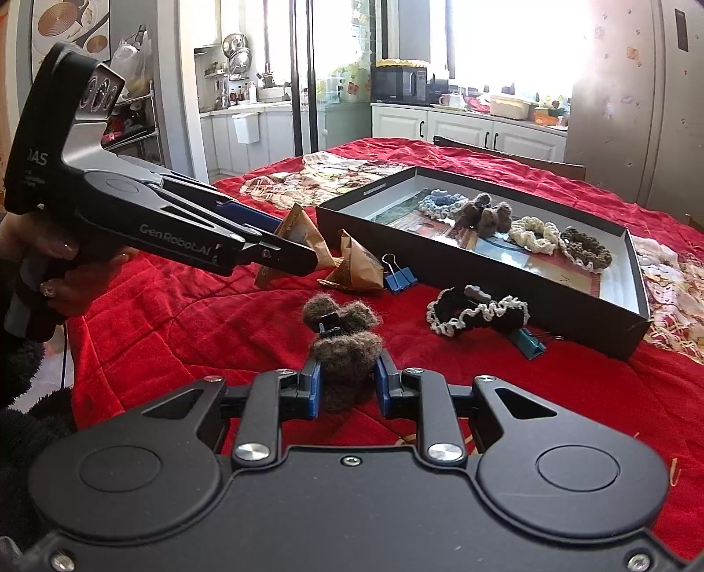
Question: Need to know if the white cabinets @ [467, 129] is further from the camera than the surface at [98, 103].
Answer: Yep

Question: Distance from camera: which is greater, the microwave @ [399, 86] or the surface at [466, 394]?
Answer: microwave @ [399, 86]

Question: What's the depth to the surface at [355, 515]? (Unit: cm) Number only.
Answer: 4

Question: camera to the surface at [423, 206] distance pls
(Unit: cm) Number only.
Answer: 39

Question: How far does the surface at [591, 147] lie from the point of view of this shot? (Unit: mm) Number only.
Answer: 1056

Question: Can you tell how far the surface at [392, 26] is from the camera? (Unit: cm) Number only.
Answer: 200

